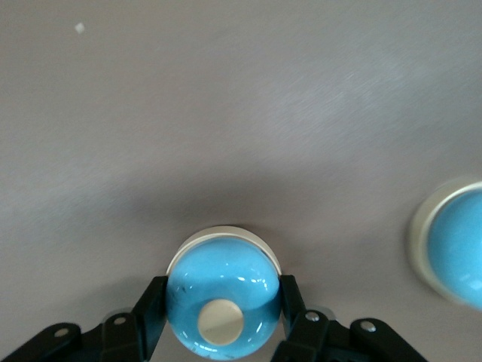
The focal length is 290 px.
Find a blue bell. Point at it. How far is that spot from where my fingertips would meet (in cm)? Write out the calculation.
Where the fingertips would meet: pixel (223, 288), depth ≈ 16.4 cm
Blue bell: pixel (220, 302), depth ≈ 11.8 cm
Ahead = object depth - fingertip depth = 11.8 - 16.4 = -4.6 cm
Right of the fingertips ≈ 0.2 cm
Down from the fingertips ≈ -1.1 cm
Straight-line distance = √(ahead² + right² + down²) = √((-4.6)² + 0.2² + (-1.1)²) = 4.7 cm
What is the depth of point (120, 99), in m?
0.162
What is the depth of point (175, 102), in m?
0.160
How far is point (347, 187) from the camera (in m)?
0.156
